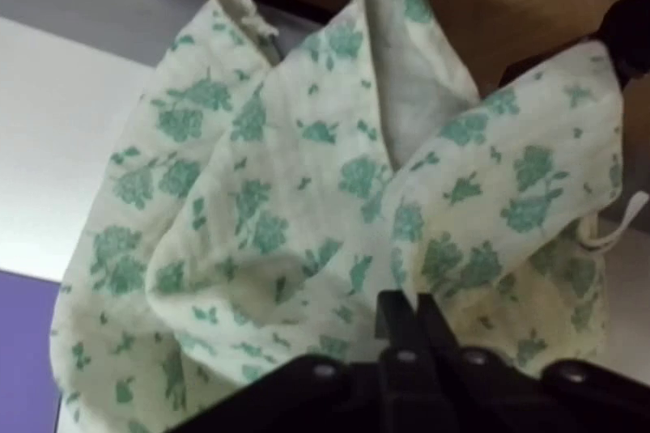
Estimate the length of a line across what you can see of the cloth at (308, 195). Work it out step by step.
Physical size: about 17.6 cm
Opposite edges: (80, 240), (619, 134)
Size in pixels = sqrt((619 - 80)^2 + (240 - 134)^2) = 549 px
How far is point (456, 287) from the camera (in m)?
0.188
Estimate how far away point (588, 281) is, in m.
0.208
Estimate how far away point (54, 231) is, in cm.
22.0
